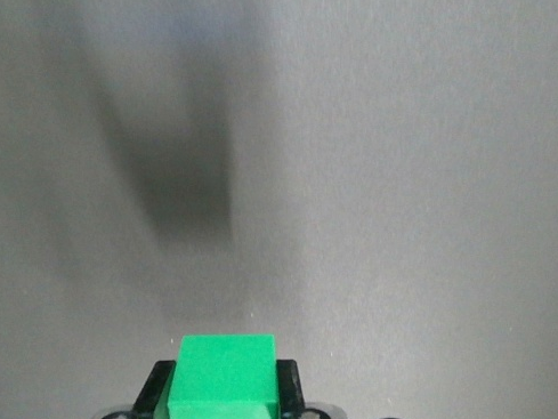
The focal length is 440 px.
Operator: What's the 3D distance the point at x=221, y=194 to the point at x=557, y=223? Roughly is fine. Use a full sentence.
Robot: The vector from the point at x=221, y=194 to the point at x=557, y=223 has a length of 6 in.
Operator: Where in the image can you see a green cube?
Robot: x=225, y=408
